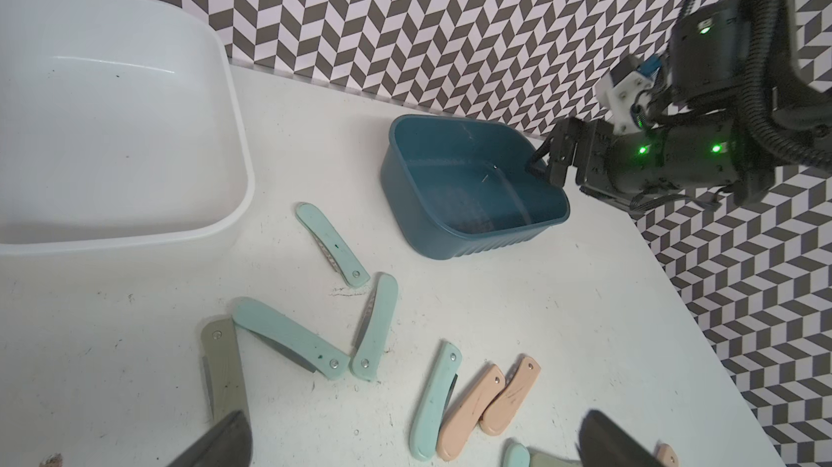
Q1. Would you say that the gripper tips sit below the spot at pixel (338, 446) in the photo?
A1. No.

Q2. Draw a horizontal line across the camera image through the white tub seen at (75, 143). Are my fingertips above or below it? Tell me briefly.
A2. The fingertips appear below the white tub seen at (75, 143) in the camera image.

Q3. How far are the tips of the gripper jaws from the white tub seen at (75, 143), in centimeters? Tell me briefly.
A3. From the fingertips, the distance to the white tub seen at (75, 143) comes to 34.2 cm.

